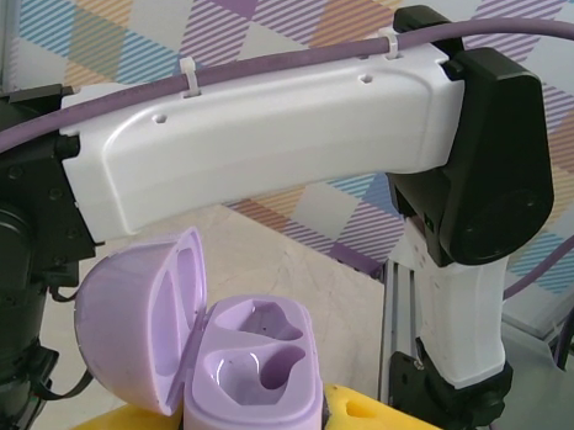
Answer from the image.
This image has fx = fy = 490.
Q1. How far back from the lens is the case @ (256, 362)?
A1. 76 mm

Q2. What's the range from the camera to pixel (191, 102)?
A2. 207 mm

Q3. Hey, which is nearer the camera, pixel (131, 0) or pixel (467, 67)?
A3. pixel (467, 67)

